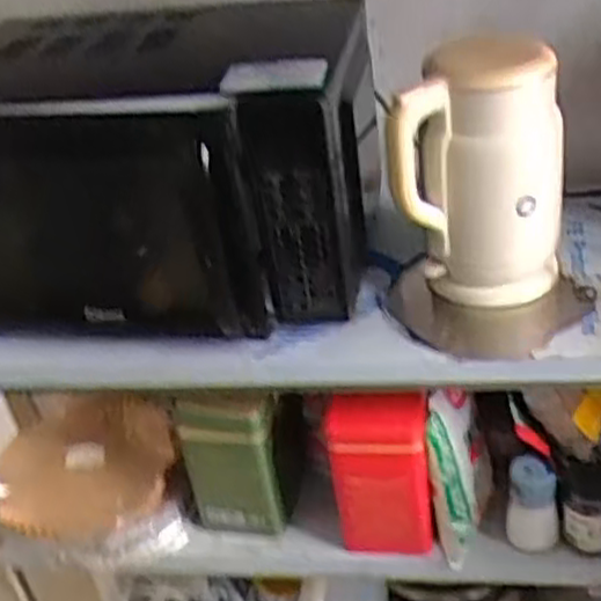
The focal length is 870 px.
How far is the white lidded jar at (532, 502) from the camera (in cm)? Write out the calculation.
Opposite edges: (531, 453), (531, 552)
Actual span ≈ 11.8 cm
Span in pixels = 552 − 453 = 99 px
Depth = focal length × actual span / span in pixels = 870 × 11.8 / 99 = 103.7 cm
